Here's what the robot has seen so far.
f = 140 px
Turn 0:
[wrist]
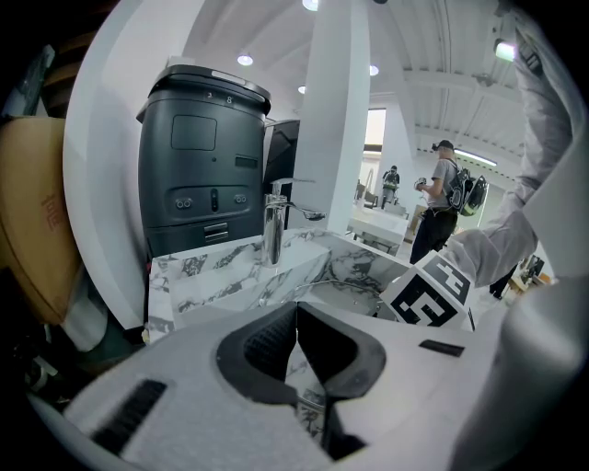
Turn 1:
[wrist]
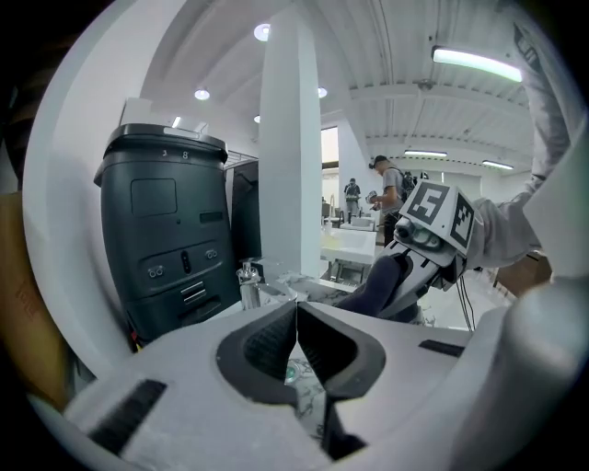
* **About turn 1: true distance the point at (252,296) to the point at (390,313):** 0.237 metres.
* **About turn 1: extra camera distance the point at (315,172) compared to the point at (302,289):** 0.146 metres.
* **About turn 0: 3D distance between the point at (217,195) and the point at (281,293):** 0.442 metres.
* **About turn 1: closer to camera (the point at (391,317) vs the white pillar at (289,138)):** The point at (391,317).
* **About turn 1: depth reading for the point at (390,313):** 0.141 metres.
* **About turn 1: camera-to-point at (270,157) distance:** 0.563 metres.
